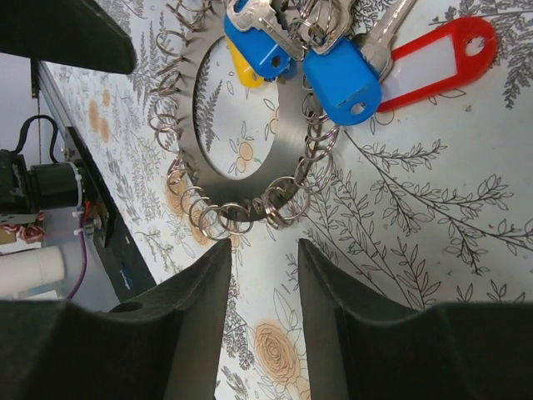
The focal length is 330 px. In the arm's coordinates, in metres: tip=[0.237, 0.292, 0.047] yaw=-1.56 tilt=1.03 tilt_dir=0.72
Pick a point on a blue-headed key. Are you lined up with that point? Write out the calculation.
Blue-headed key: pixel (252, 27)
Going straight down, the gripper lands at: (310, 233)
Error right in the image ≈ -0.028 m
Error up in the image ≈ 0.104 m
Image right, in the arm's axes = (cos(yaw), sin(yaw)) = (cos(-1.56), sin(-1.56)) = (0.011, -1.000)
Image up, in the arm's axes = (-sin(yaw), cos(yaw)) = (1.000, 0.011)
Move = error right × image right + error up × image up = -0.028 × (0.011, -1.000) + 0.104 × (1.000, 0.011) = (0.104, 0.029) m
New position = tip + move = (0.237, 0.292) + (0.104, 0.029) = (0.341, 0.321) m
Length of the move = √(0.104² + 0.029²) = 0.108 m
Lined up (within 0.02 m)? 0.108 ≥ 0.02, so no
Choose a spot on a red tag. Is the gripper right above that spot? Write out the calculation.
Red tag: pixel (463, 29)
Going straight down, the gripper lands at: (310, 233)
Error right in the image ≈ 0.066 m
Error up in the image ≈ 0.083 m
Image right, in the arm's axes = (cos(yaw), sin(yaw)) = (cos(-1.56), sin(-1.56)) = (0.011, -1.000)
Image up, in the arm's axes = (-sin(yaw), cos(yaw)) = (1.000, 0.011)
Move = error right × image right + error up × image up = 0.066 × (0.011, -1.000) + 0.083 × (1.000, 0.011) = (0.084, -0.065) m
New position = tip + move = (0.237, 0.292) + (0.084, -0.065) = (0.321, 0.227) m
Length of the move = √(0.084² + (-0.065)²) = 0.106 m
Lined up (within 0.02 m)? 0.106 ≥ 0.02, so no
